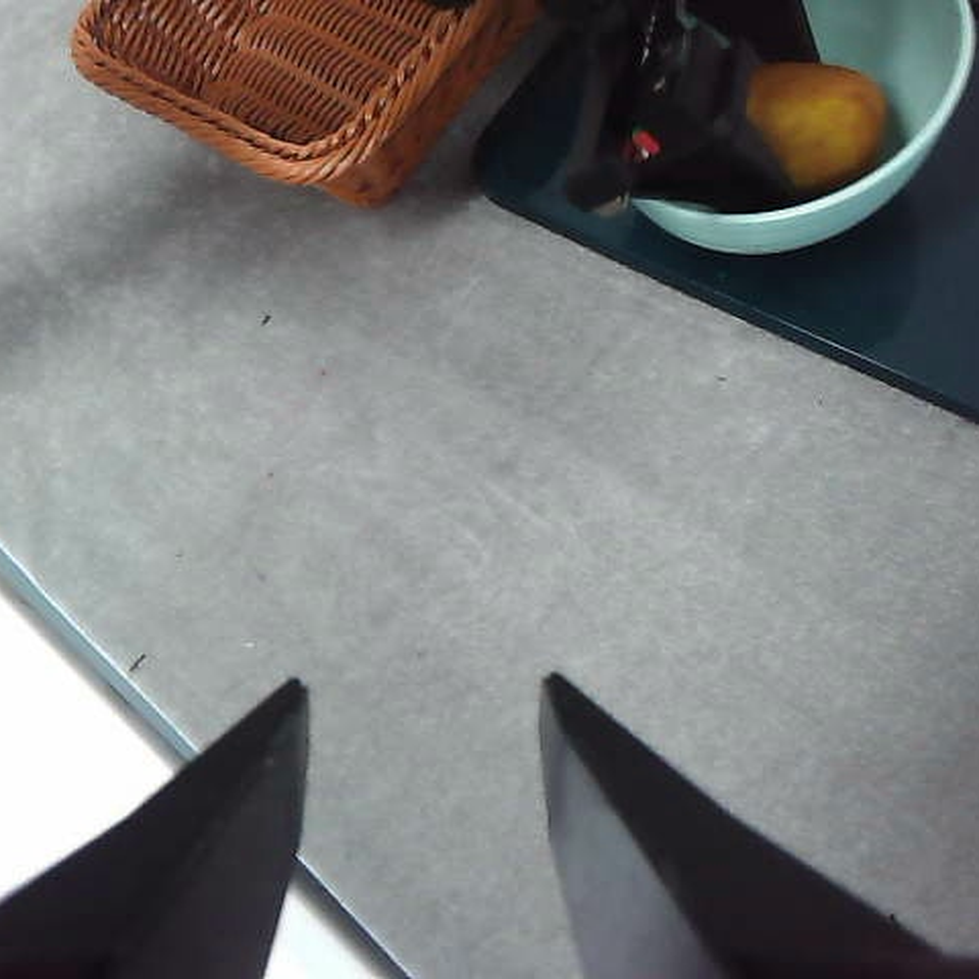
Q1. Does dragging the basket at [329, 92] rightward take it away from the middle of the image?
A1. No.

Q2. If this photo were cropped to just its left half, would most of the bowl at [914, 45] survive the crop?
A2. No.

